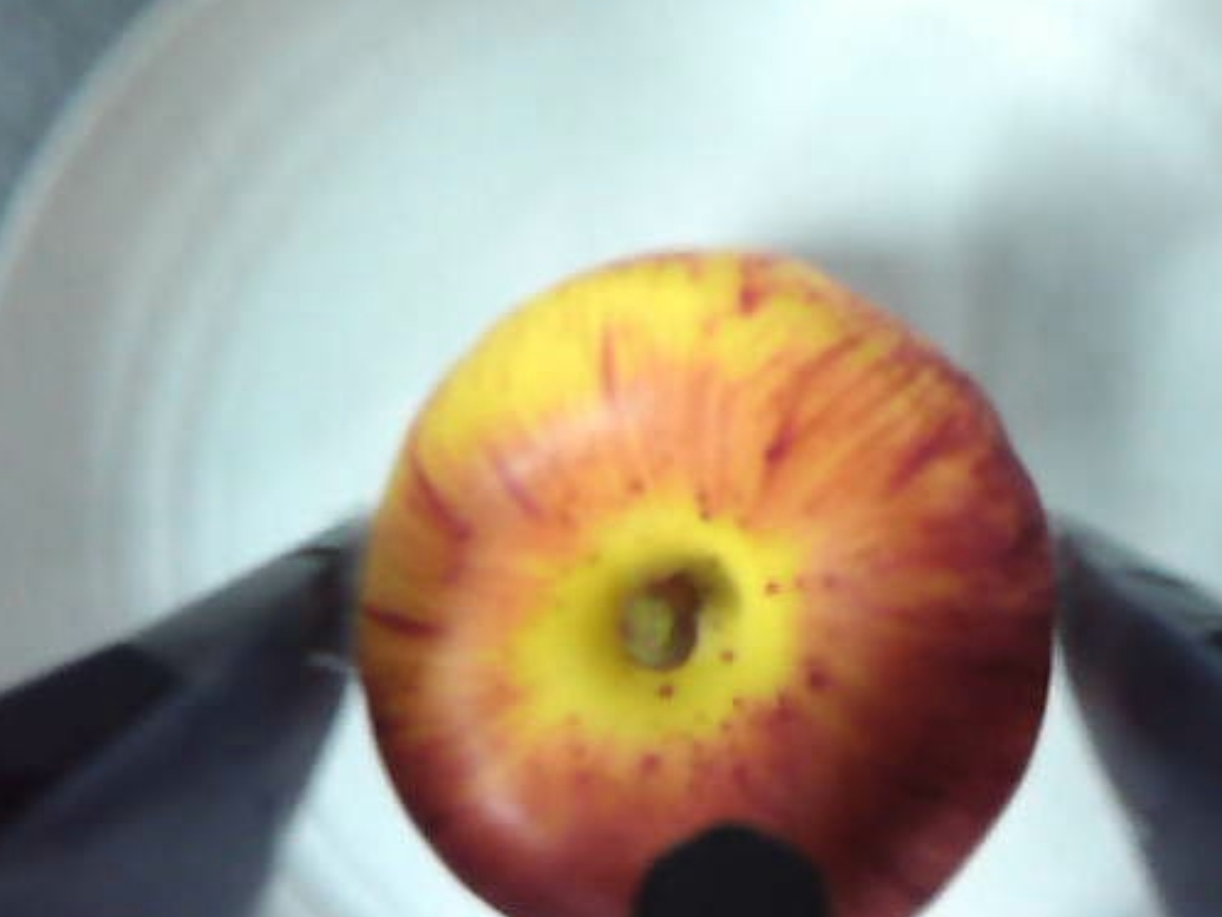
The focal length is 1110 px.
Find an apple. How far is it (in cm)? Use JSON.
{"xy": [706, 714], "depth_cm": 9.6}
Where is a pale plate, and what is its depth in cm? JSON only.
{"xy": [1137, 185], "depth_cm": 16.0}
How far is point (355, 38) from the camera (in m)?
0.176
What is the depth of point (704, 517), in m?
0.097
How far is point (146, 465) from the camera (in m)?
0.172
